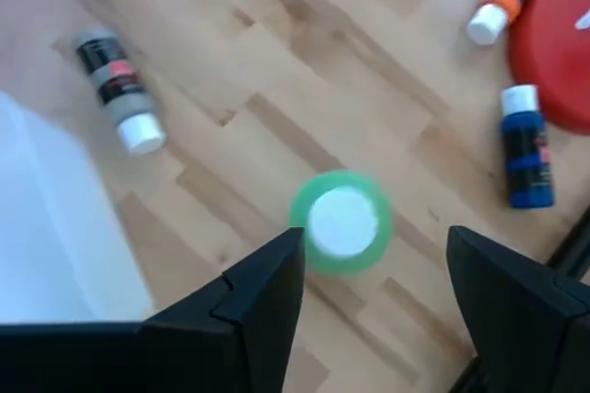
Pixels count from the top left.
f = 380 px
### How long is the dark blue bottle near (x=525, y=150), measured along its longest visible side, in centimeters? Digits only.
10.0

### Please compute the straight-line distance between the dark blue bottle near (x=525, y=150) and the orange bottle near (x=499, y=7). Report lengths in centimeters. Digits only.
12.0

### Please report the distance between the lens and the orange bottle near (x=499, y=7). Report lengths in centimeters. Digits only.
30.9

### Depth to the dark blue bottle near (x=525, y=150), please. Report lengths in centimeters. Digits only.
29.5

